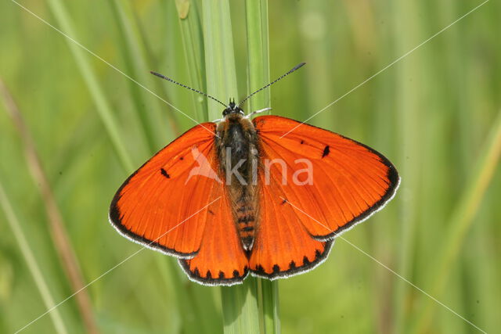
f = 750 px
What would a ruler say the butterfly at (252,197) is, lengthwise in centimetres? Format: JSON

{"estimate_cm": 3.5}

